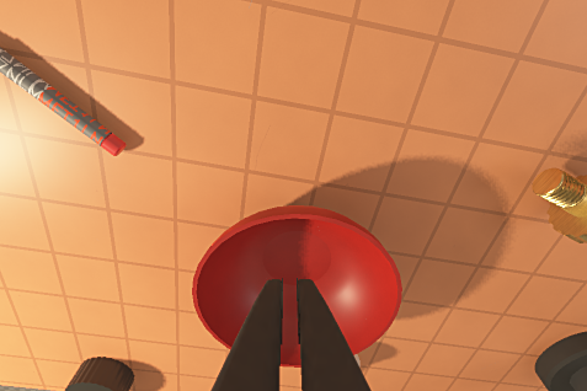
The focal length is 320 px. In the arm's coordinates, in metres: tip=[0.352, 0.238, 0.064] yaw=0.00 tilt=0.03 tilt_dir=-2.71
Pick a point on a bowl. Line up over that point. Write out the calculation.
Bowl: at (289, 257)
Going straight down, the gripper lands at: (291, 209)
Offset right in the image ≈ -0.003 m
Offset up in the image ≈ -0.061 m
Image right, in the arm's axes = (cos(yaw), sin(yaw)) = (cos(0.00), sin(0.00)) = (1.000, 0.000)
Image up, in the arm's axes = (-sin(yaw), cos(yaw)) = (0.000, 1.000)
Move = offset right × image right + offset up × image up = -0.003 × (1.000, 0.000) + (-0.061) × (0.000, 1.000) = (-0.003, -0.061) m
Goal = tip + move = (0.352, 0.238) + (-0.003, -0.061) = (0.349, 0.177) m
Length of the move = √((-0.003)² + (-0.061)²) = 0.061 m
Lined up to begin with (within 0.02 m)? 0.061 ≥ 0.02, so no
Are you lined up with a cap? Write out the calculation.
Cap: at (100, 385)
Going straight down, the gripper lands at: (291, 209)
Offset right in the image ≈ -0.191 m
Offset up in the image ≈ -0.203 m
Image right, in the arm's axes = (cos(yaw), sin(yaw)) = (cos(0.00), sin(0.00)) = (1.000, 0.000)
Image up, in the arm's axes = (-sin(yaw), cos(yaw)) = (0.000, 1.000)
Move = offset right × image right + offset up × image up = -0.191 × (1.000, 0.000) + (-0.203) × (0.000, 1.000) = (-0.191, -0.203) m
Goal = tip + move = (0.352, 0.238) + (-0.191, -0.203) = (0.161, 0.035) m
Length of the move = √((-0.191)² + (-0.203)²) = 0.279 m
Lined up (within 0.02 m)? 0.279 ≥ 0.02, so no
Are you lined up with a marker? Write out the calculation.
Marker: at (41, 90)
Going straight down, the gripper lands at: (291, 209)
Offset right in the image ≈ -0.151 m
Offset up in the image ≈ 0.069 m
Image right, in the arm's axes = (cos(yaw), sin(yaw)) = (cos(0.00), sin(0.00)) = (1.000, 0.000)
Image up, in the arm's axes = (-sin(yaw), cos(yaw)) = (0.000, 1.000)
Move = offset right × image right + offset up × image up = -0.151 × (1.000, 0.000) + 0.069 × (0.000, 1.000) = (-0.151, 0.069) m
Goal = tip + move = (0.352, 0.238) + (-0.151, 0.069) = (0.201, 0.307) m
Length of the move = √((-0.151)² + 0.069²) = 0.166 m
Lined up (within 0.02 m)? 0.166 ≥ 0.02, so no
